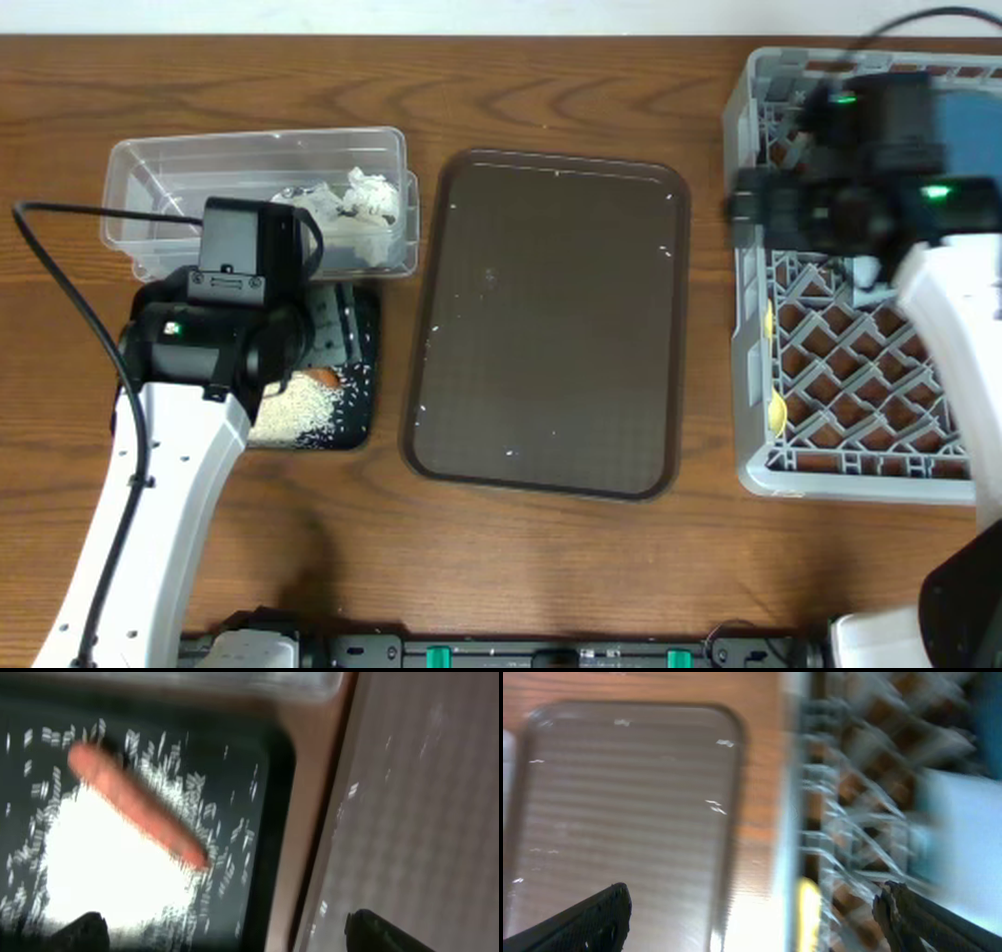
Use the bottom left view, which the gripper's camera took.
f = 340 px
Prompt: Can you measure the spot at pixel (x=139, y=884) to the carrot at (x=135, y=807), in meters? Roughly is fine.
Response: 0.06

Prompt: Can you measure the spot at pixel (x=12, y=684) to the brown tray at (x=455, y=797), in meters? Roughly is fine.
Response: 0.34

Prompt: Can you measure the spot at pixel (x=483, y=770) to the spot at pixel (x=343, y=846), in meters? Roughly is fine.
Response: 0.13

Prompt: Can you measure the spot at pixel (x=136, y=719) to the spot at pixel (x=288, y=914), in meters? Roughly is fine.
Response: 0.19

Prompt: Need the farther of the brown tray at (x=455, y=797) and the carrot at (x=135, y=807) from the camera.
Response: brown tray

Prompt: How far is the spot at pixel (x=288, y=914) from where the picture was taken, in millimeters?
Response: 266

